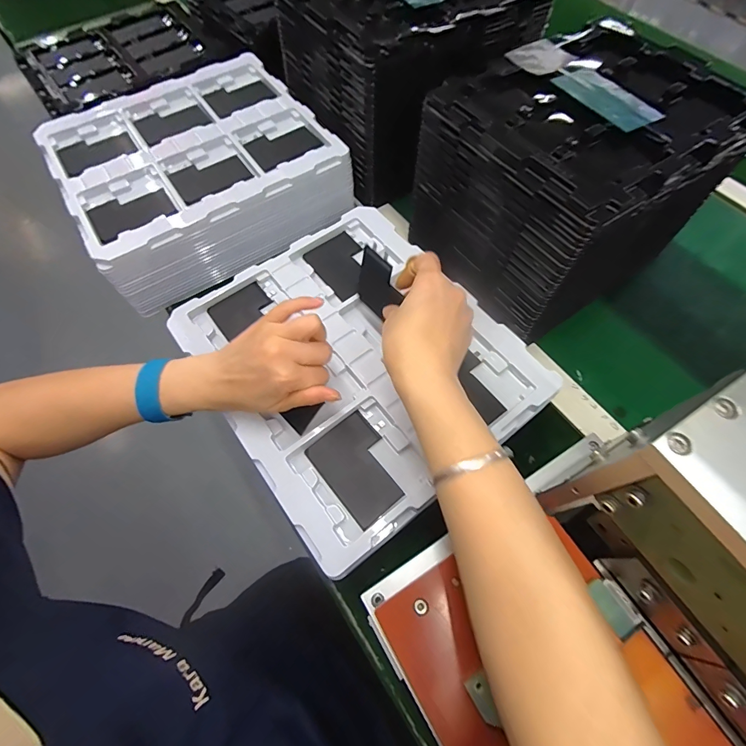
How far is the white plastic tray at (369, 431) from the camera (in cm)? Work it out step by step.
Edge pixels: (242, 271), (434, 499)
Real size ≈ 30.7 cm
Size in pixels = √((434 − 242)² + (499 − 271)²) = 298 px
Focal length ≈ 390 px
Depth = focal length × real size / size in pixels = 390 × 30.7 / 298 = 40.2 cm
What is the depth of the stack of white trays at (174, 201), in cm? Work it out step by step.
Edge pixels: (88, 253), (335, 136)
Real size ≈ 37.2 cm
Size in pixels = √((335 − 88)² + (253 − 136)²) = 273 px
Depth = focal length × real size / size in pixels = 390 × 37.2 / 273 = 53.1 cm
